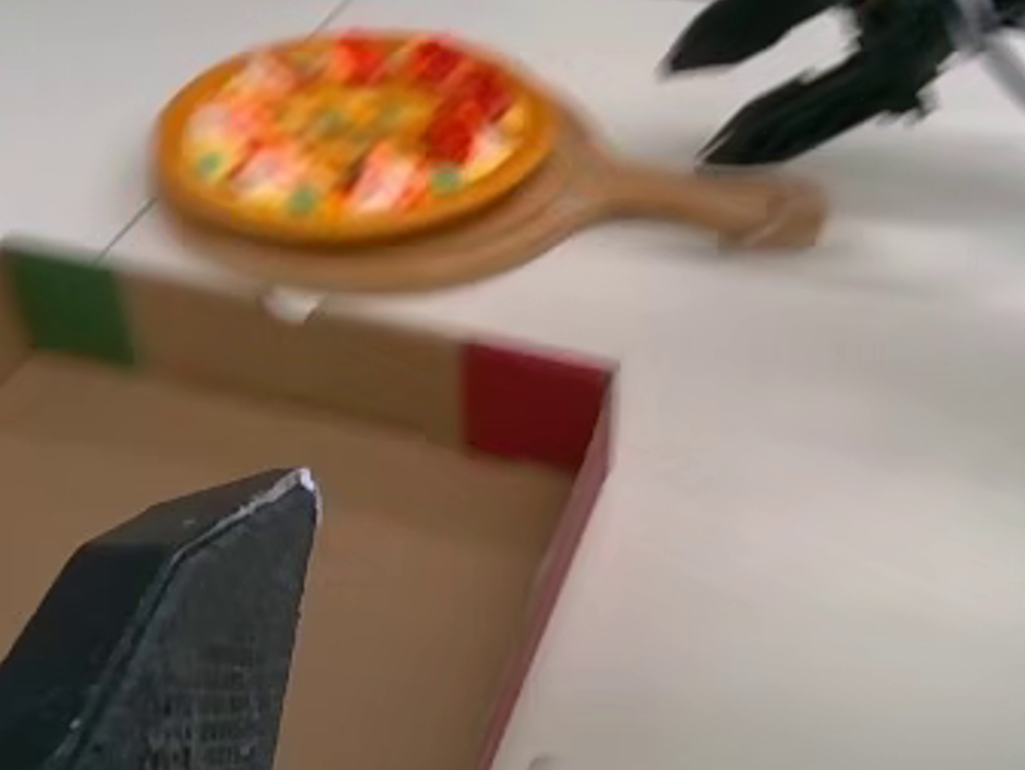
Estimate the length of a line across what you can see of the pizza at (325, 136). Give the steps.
True size ~ 15.8 cm
Edge pixels: (162, 136), (548, 136)
Size in pixels = 548 - 162 = 386 px
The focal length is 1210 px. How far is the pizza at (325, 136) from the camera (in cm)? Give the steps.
Distance from the camera = focal length * true size / size in pixels = 1210 * 15.8 / 386 = 49.5 cm
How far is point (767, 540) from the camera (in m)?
0.369
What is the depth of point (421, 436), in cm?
39.2
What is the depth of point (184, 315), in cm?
39.2
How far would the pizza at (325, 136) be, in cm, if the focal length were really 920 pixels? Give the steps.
Distance from the camera = focal length * true size / size in pixels = 920 * 15.8 / 386 = 37.7 cm
